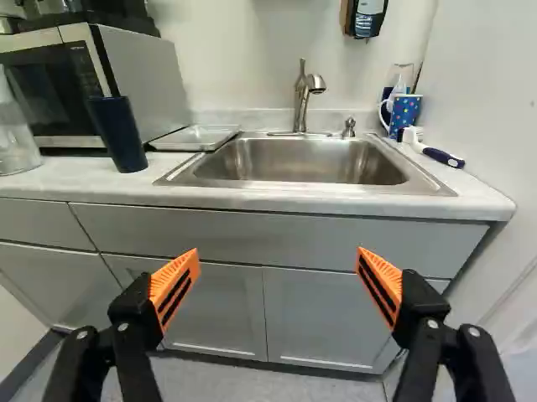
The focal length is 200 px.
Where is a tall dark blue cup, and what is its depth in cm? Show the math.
Pixel: (118, 136)
Opposite edges: (106, 97), (129, 172)
Span in pixels = √((129 − 106)² + (172 − 97)²) = 78 px
Real span ≈ 15.8 cm
Depth = focal length × real span ÷ span in pixels = 200 × 15.8 ÷ 78 = 40.5 cm
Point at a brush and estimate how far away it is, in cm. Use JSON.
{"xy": [442, 157], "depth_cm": 47.8}
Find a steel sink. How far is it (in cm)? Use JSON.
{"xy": [298, 160], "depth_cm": 74.7}
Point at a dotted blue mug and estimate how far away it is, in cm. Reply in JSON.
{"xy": [405, 113], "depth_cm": 62.4}
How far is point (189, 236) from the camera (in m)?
0.435
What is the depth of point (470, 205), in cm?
33.3
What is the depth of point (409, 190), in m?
0.371
